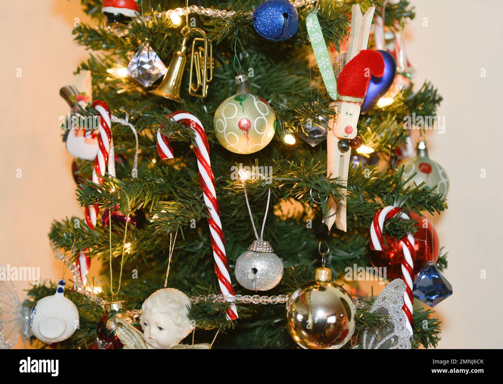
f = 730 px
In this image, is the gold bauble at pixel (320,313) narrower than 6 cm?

yes

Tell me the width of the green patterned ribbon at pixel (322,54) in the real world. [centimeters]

0.8 cm

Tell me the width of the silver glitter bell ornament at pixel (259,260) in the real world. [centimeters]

2.6 cm

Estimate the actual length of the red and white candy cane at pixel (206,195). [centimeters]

13.0 cm

